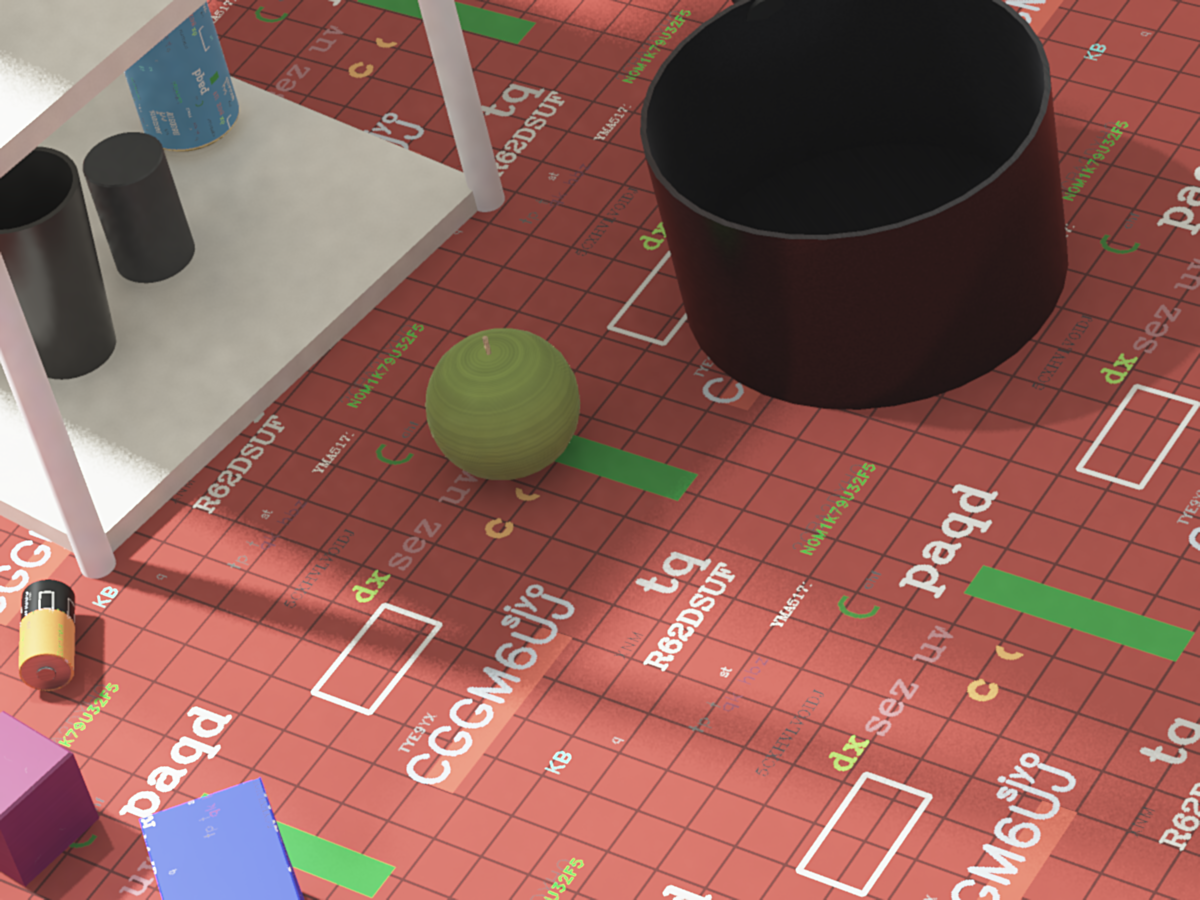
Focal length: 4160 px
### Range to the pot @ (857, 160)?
about 2.15 m

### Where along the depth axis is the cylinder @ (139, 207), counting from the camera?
about 2.13 m

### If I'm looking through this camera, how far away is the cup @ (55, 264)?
about 2.06 m

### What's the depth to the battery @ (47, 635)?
about 1.97 m

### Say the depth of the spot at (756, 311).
about 1.99 m

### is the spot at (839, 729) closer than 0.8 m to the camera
no

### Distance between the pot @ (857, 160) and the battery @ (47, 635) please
about 0.49 m

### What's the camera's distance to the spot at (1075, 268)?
about 2.07 m

